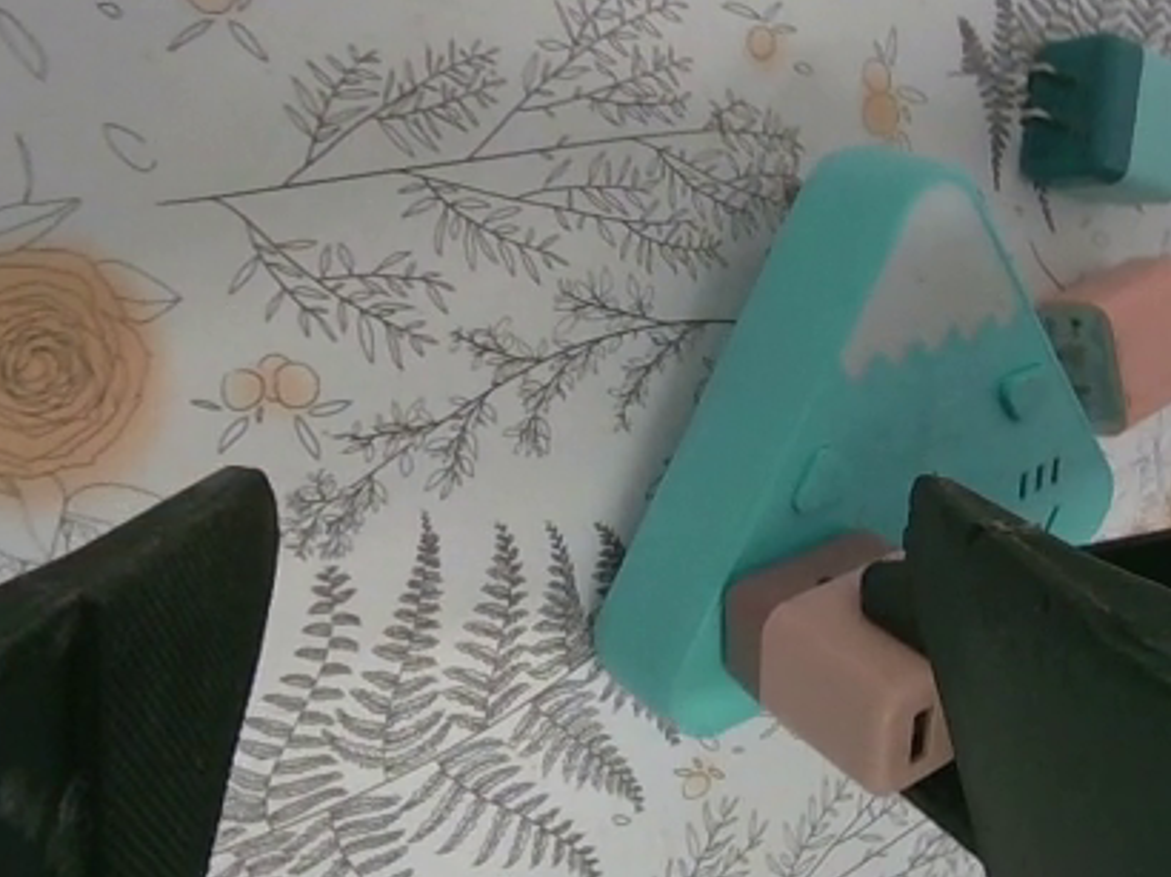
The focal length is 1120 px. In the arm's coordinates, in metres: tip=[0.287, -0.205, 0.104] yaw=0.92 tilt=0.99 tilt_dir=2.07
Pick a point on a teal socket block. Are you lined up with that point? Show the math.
Teal socket block: pixel (1112, 109)
Going straight down, the gripper lands at: (351, 444)
Offset right in the image ≈ 0.205 m
Offset up in the image ≈ 0.086 m
Image right, in the arm's axes = (cos(yaw), sin(yaw)) = (cos(0.92), sin(0.92)) = (0.606, 0.796)
Image up, in the arm's axes = (-sin(yaw), cos(yaw)) = (-0.796, 0.606)
Move = offset right · image right + offset up · image up = 0.205 · (0.606, 0.796) + 0.086 · (-0.796, 0.606) = (0.056, 0.215) m
New position = tip + move = (0.287, -0.205) + (0.056, 0.215) = (0.343, 0.010) m
Distance to move = √(0.056² + 0.215²) = 0.222 m
Lined up (within 0.02 m)? 0.222 ≥ 0.02, so no
